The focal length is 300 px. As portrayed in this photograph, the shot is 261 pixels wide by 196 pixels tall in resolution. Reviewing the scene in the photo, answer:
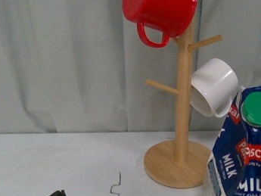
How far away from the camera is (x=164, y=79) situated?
1.753ft

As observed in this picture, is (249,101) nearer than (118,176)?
Yes

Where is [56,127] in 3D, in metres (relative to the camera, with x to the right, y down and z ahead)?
(-0.146, 0.060, 0.614)

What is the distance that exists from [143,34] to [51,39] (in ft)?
0.653

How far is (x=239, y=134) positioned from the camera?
32.1 centimetres

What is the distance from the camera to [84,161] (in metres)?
0.539

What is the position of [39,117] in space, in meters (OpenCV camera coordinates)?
(-0.176, 0.038, 0.606)

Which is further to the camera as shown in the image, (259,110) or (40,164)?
(40,164)

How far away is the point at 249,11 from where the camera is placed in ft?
1.543

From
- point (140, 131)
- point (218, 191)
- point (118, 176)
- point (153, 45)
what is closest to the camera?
point (218, 191)

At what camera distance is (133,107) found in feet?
1.875

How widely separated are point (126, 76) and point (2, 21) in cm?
21.1

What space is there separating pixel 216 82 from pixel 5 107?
0.394m

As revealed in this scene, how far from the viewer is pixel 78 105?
57.7 centimetres

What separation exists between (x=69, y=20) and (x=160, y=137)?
0.881 feet

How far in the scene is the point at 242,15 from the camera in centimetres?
47.4

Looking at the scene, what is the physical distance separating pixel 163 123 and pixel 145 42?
0.257 meters

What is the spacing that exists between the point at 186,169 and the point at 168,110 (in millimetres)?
135

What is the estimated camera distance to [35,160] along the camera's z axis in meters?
0.551

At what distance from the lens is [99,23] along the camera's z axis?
1.635 feet

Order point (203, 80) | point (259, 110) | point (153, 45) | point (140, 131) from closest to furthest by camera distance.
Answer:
1. point (259, 110)
2. point (153, 45)
3. point (203, 80)
4. point (140, 131)

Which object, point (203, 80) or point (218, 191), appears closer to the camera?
point (218, 191)

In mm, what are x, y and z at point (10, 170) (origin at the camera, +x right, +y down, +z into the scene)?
(-206, 126, 527)
